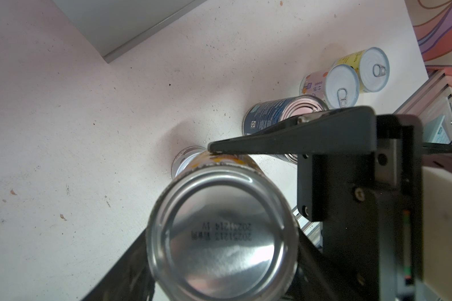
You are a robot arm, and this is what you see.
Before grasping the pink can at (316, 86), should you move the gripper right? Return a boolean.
True
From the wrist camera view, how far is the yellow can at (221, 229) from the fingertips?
1.9 centimeters.
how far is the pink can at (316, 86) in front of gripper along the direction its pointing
26.5 centimeters.
